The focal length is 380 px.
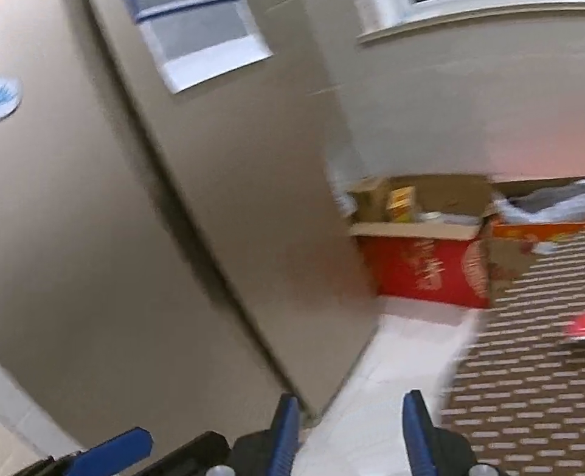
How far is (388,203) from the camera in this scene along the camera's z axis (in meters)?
1.255

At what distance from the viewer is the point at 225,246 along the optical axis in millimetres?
808

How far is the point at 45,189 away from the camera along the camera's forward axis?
20.97 inches

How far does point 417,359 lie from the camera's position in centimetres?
109.6

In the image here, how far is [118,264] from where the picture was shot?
2.081 feet

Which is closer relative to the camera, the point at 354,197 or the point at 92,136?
the point at 92,136

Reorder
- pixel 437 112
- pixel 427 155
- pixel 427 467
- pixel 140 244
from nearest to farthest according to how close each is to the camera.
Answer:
pixel 427 467
pixel 140 244
pixel 437 112
pixel 427 155

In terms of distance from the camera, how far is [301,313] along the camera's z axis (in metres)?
0.984

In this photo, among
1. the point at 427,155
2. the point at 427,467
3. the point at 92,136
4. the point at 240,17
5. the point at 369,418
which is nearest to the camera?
the point at 427,467

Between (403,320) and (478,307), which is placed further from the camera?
(403,320)

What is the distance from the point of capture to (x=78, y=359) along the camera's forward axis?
56.8 centimetres

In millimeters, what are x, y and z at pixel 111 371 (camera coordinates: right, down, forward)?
(-348, 230, 613)

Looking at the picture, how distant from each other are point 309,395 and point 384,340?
37.3 centimetres

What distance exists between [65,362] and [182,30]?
0.684 meters

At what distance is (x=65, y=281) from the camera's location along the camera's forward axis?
1.838 feet

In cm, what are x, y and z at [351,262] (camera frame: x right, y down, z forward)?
(18.2, 7.4, 115.4)

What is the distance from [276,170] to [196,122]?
9.86 inches

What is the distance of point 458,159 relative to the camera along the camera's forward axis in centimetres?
117.6

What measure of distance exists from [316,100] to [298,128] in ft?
1.679

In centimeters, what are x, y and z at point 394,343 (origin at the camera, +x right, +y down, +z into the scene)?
(34.3, 35.1, 119.7)

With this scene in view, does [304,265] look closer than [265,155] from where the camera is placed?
No

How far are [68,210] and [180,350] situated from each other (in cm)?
36.1

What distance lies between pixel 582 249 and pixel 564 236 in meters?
0.704
